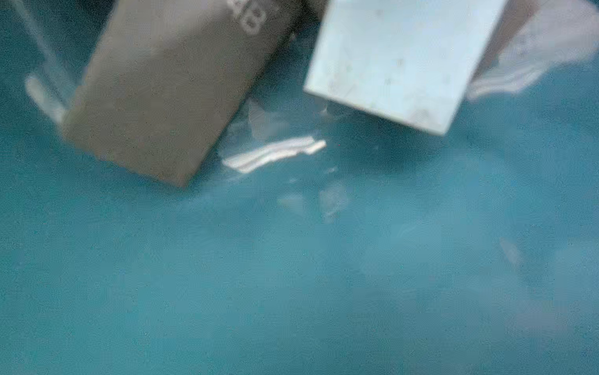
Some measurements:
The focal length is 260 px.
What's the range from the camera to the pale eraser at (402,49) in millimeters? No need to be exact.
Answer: 44 millimetres
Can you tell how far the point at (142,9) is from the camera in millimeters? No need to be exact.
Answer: 43 millimetres
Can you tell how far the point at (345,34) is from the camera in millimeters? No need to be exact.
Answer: 43 millimetres
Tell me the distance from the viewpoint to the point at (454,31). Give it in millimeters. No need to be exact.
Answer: 43 millimetres
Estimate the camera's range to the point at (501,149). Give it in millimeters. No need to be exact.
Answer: 57 millimetres
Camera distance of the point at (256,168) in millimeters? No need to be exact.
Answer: 61 millimetres
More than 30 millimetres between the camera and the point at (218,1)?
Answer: Yes
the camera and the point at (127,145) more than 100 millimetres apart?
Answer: No
